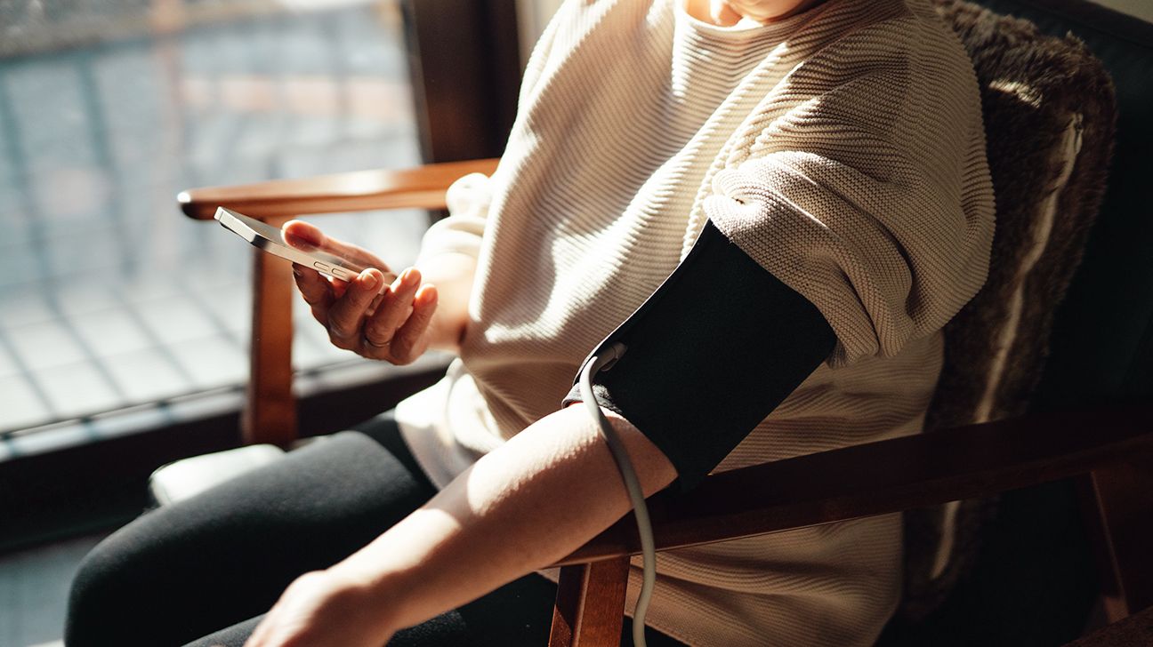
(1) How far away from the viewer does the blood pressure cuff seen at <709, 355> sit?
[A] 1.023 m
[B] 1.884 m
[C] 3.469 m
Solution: A
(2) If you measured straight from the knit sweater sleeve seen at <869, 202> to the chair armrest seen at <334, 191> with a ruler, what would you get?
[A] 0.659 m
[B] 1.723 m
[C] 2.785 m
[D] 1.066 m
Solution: A
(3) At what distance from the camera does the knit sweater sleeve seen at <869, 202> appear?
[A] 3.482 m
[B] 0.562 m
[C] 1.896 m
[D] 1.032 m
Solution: D
